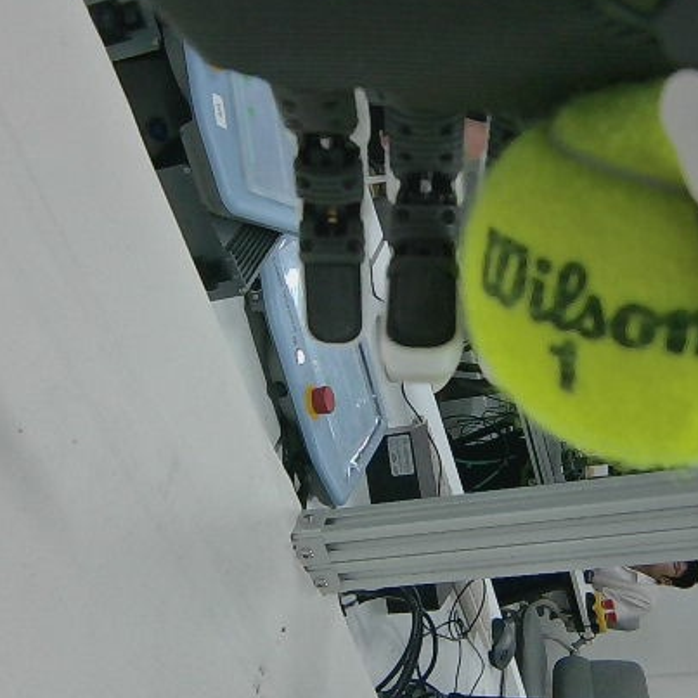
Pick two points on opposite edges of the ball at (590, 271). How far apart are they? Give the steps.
True size ≈ 4.8 cm
Opposite edges: (531, 129), (671, 467)
Apparent size = √((671 - 531)² + (467 - 129)²) = 366 px
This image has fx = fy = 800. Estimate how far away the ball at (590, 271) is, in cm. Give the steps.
Distance = focal length · true size / apparent size = 800 · 4.8 / 366 = 10.5 cm
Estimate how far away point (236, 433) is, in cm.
58.4
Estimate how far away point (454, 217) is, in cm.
16.5
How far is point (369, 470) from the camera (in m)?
1.063
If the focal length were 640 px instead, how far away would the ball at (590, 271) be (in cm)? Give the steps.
Distance = focal length · true size / apparent size = 640 · 4.8 / 366 = 8.4 cm
